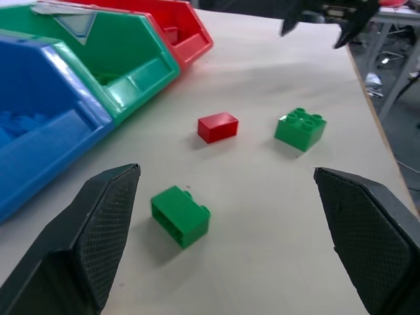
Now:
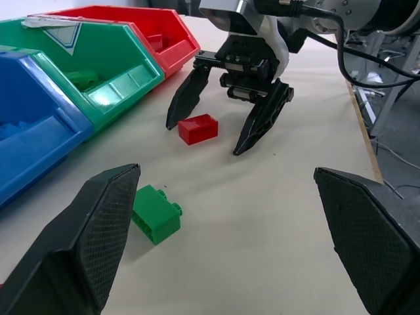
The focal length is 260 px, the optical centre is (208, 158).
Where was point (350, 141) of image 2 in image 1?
[370, 145]
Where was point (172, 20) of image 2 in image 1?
[186, 13]
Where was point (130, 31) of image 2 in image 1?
[147, 22]
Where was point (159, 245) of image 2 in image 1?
[187, 248]
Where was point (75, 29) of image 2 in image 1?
[90, 18]
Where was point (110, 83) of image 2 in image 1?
[128, 77]
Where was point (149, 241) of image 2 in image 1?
[176, 245]
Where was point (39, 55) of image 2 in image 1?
[59, 44]
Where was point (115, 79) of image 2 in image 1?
[133, 72]
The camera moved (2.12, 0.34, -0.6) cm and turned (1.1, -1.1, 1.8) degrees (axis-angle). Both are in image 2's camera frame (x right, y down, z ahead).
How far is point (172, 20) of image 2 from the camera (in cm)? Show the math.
Same point in image 1: (186, 13)
Lens distortion: small
Corrected for the turn = (186, 13) rotated by (-1.1, 1.1, -1.8) degrees = (187, 20)
Shift in x = 187 - 172 = 15 px
Pixels from centre = 187 - 208 = -21 px
Depth = (focal length * move right - pixels from centre * move ahead) / shift = (260 * 2.12 - (-21) * (-0.6)) / 15 = (551.2 - 12.6) / 15 = 538.6 / 15 = 35.9 cm
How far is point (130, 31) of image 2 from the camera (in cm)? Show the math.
Same point in image 1: (147, 22)
Lens distortion: small
Corrected for the turn = (147, 22) rotated by (-1.1, 1.1, -1.8) degrees = (149, 31)
Shift in x = 149 - 130 = 19 px
Pixels from centre = 149 - 208 = -59 px
Depth = (focal length * move right - pixels from centre * move ahead) / shift = (260 * 2.12 - (-59) * (-0.6)) / 19 = (551.2 - 35.4) / 19 = 515.8 / 19 = 27.1 cm
